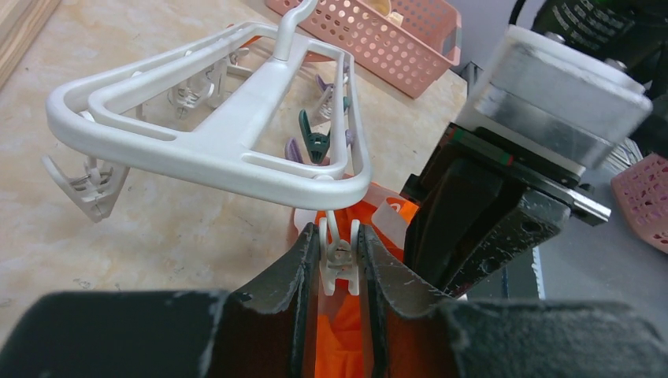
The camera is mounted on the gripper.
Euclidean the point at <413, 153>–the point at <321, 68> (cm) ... 17
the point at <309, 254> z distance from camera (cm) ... 11
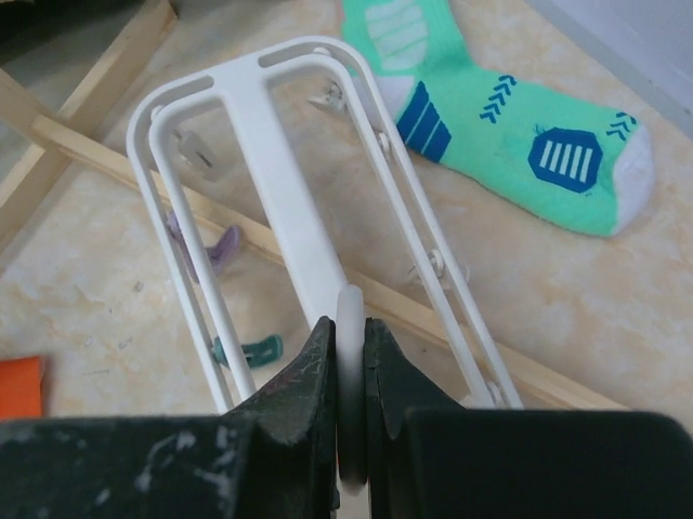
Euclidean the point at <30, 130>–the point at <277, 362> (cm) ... 23
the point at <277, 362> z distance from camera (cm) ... 30
